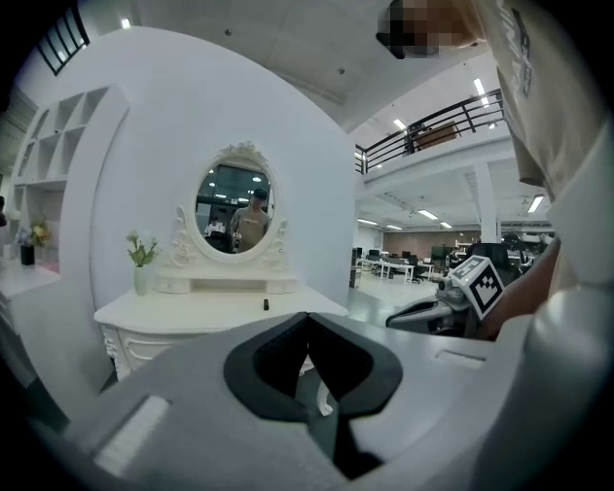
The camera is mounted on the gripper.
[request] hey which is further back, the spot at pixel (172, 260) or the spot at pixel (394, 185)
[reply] The spot at pixel (394, 185)
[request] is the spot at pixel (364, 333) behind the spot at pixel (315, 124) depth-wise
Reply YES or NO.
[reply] NO
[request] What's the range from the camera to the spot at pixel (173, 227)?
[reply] 0.623 m
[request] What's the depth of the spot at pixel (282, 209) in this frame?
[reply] 0.897 m
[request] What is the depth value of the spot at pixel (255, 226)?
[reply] 0.890 m
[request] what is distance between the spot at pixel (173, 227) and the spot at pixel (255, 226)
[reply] 0.472 m
